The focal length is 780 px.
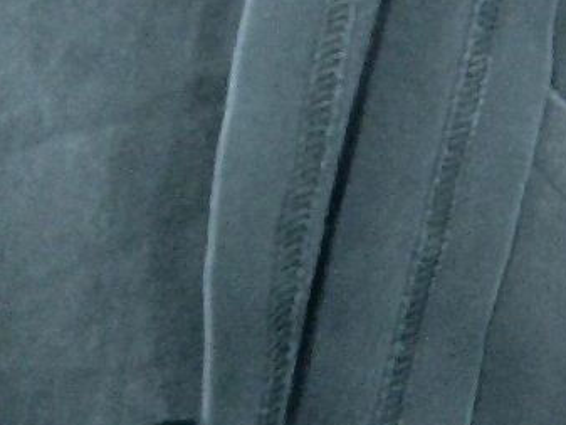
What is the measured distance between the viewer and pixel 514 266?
0.534 ft

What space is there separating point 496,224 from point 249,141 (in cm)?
5.5

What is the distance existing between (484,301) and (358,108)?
49mm

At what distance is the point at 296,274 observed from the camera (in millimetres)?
159

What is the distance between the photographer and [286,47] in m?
0.162

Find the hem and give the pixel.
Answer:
(363,172)

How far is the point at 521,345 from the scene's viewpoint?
0.529 feet

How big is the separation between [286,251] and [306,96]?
3.2 centimetres

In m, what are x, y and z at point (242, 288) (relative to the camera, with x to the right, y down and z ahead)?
(-0.008, 0.015, 0.159)

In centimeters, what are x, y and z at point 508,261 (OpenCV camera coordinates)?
(4.8, 1.0, 16.3)

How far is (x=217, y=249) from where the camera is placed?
16.1 cm

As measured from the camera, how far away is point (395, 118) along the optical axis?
164mm

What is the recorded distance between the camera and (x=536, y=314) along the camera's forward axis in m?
0.161

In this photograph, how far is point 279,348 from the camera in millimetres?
158

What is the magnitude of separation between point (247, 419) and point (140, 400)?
24mm
